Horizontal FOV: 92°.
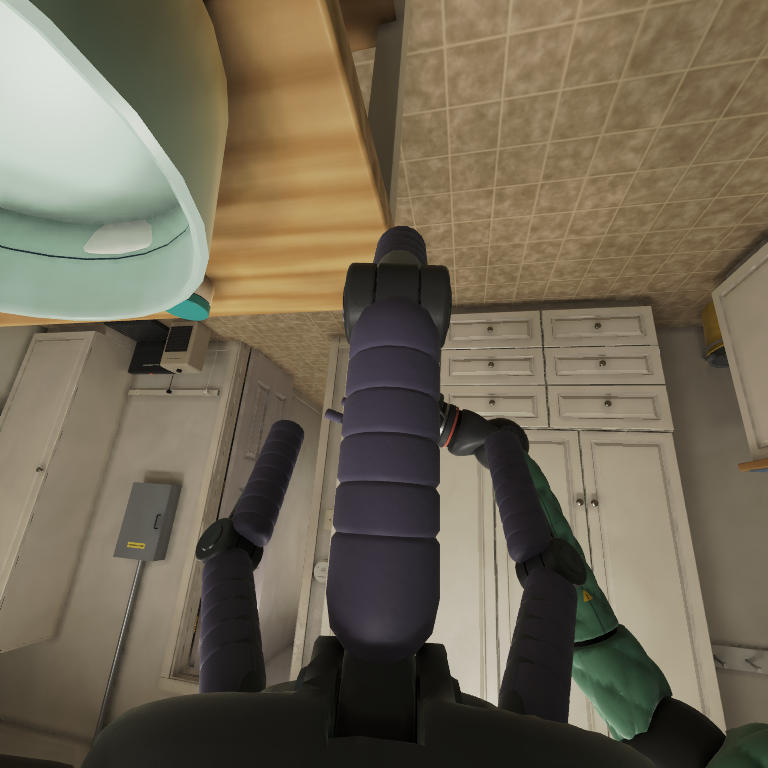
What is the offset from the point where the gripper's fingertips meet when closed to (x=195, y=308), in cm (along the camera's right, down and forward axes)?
(-26.5, -10.9, 38.0)

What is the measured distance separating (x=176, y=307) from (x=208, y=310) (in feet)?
0.13

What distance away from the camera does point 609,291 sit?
1.91 metres

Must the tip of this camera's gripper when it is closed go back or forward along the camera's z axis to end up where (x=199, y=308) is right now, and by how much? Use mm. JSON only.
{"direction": "forward", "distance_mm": 379}

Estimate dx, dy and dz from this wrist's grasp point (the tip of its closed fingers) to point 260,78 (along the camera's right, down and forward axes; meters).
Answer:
(-0.096, -0.231, 0.142)

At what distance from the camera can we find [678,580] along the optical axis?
1.49 m

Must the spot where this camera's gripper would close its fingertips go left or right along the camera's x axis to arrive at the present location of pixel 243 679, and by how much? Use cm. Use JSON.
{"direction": "left", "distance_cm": 3.4}

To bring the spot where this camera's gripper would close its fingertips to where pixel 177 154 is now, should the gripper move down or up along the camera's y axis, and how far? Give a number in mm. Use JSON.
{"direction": "up", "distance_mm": 121}

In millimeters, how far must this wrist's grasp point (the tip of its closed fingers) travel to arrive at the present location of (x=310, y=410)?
4262

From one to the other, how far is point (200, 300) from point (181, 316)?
5.6 cm

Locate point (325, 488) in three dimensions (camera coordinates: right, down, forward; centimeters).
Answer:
(-36.6, 65.3, 231.2)

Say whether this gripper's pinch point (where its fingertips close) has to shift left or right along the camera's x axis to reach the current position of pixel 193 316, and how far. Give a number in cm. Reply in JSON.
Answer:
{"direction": "left", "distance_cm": 28.0}

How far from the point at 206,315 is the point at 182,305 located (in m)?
0.03

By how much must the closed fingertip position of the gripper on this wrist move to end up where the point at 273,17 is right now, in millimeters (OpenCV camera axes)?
(-76, -241, 107)

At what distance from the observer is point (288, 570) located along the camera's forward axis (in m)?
3.75

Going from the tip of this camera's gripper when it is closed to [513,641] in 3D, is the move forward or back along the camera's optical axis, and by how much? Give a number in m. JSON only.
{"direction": "back", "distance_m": 0.041}

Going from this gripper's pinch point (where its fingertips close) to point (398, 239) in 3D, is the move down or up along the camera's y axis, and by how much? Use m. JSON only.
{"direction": "up", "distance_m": 0.039}

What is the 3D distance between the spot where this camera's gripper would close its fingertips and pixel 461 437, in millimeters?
382

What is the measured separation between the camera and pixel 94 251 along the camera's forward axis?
0.37 meters

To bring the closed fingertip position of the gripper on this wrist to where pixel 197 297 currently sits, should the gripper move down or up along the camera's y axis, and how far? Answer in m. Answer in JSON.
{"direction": "up", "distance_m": 0.122}
